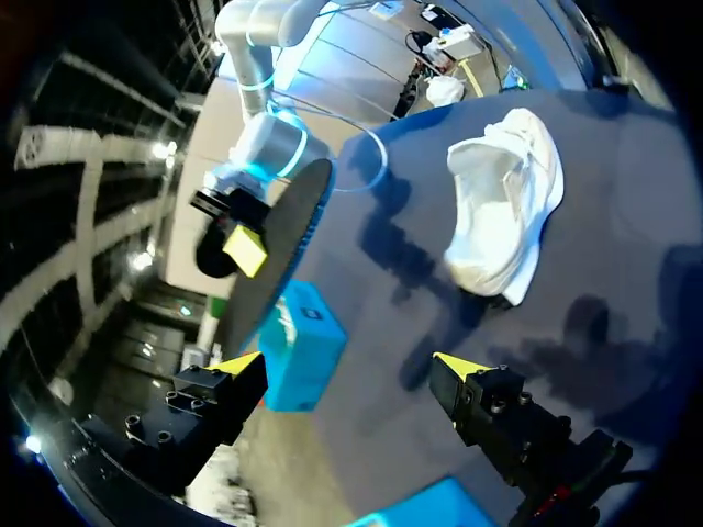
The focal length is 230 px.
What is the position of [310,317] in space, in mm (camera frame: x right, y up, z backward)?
(-104, -129, -598)

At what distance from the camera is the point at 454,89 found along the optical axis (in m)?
1.251

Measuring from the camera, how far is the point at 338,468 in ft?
1.407

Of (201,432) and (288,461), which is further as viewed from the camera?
(288,461)

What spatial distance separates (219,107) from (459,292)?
233.3 centimetres

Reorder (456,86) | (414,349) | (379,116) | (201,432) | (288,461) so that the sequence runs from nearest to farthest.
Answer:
(201,432), (414,349), (456,86), (379,116), (288,461)

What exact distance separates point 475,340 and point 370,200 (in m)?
0.488

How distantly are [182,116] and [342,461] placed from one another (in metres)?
7.474

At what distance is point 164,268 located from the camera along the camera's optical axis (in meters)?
5.745

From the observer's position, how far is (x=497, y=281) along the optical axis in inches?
8.44

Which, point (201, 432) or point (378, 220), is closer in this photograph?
point (201, 432)

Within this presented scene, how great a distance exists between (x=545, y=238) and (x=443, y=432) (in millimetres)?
313

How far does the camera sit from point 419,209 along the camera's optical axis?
18.18 inches

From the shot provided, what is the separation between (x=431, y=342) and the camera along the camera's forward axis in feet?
1.157

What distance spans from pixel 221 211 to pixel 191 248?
2.548 m

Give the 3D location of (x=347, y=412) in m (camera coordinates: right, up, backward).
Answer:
(-0.005, -0.343, -0.481)

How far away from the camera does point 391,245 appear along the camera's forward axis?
51.5 cm

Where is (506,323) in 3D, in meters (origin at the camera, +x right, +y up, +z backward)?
(0.207, -0.072, -0.249)

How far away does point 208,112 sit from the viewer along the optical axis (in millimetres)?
1474

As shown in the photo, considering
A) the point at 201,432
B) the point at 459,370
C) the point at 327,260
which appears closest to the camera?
the point at 201,432

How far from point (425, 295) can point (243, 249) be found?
12.50 inches

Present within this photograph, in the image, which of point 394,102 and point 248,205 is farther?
point 394,102

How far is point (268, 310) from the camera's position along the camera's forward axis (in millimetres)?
131
